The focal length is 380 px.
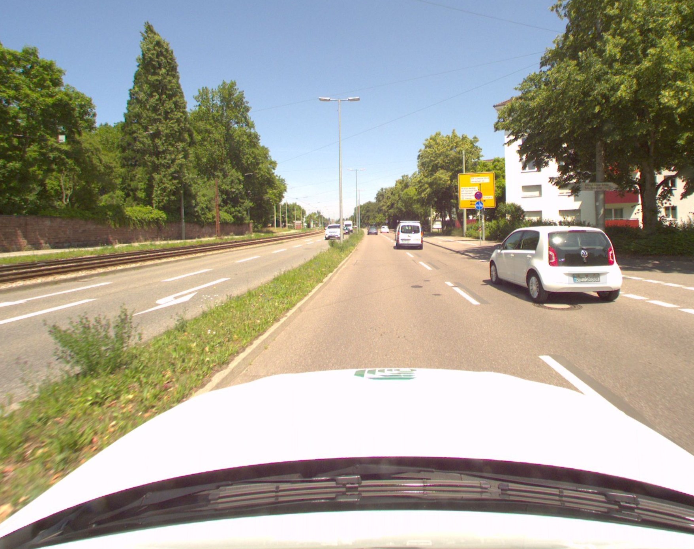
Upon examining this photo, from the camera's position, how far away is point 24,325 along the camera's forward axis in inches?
260

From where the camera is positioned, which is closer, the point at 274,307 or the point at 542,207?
the point at 274,307

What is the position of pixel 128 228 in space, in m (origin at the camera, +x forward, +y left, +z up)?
(37.49, 20.23, 4.38)

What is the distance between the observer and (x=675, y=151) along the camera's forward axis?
1582cm

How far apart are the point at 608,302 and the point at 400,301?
3.86 metres

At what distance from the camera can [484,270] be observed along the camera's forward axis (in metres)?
12.1

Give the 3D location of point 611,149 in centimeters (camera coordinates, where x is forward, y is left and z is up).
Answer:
(1607, -1221, 559)

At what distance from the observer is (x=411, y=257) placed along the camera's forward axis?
18.2 meters

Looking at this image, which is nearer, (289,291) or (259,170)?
(289,291)

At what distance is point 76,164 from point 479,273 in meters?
30.4

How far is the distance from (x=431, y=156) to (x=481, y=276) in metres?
36.3

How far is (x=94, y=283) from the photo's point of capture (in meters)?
12.0

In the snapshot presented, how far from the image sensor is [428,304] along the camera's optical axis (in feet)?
23.5

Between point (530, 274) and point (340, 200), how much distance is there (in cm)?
1515

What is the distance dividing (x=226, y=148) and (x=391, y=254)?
180 feet

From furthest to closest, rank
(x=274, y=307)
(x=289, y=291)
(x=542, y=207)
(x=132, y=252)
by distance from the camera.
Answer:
(x=542, y=207) > (x=132, y=252) > (x=289, y=291) > (x=274, y=307)

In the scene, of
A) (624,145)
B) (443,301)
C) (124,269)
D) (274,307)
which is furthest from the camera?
(124,269)

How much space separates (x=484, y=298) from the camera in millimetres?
7695

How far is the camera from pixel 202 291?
30.5 feet

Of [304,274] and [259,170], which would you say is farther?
[259,170]

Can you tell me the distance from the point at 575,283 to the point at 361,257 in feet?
40.5

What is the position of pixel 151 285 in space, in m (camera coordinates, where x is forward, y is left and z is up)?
(10.96, 5.22, -0.24)

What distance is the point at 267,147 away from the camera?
7399 centimetres
